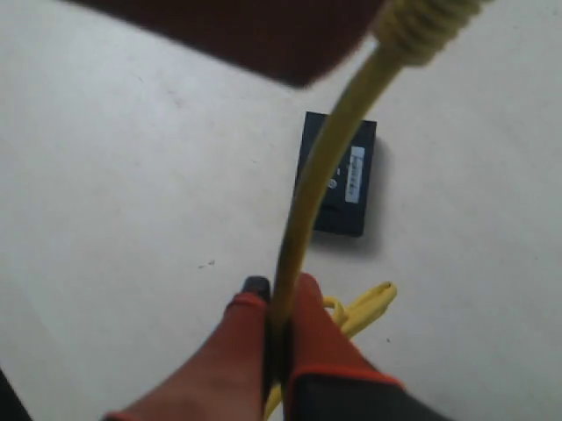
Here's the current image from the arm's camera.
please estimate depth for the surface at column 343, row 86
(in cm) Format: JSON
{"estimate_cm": 34.0}
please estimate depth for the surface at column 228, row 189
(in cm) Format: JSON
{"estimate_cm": 33.3}
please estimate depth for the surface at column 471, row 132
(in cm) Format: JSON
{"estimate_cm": 33.0}
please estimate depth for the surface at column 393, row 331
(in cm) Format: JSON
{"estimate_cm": 31.0}
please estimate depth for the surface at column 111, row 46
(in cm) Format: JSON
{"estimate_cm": 35.6}
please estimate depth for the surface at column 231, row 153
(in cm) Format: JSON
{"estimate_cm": 33.7}
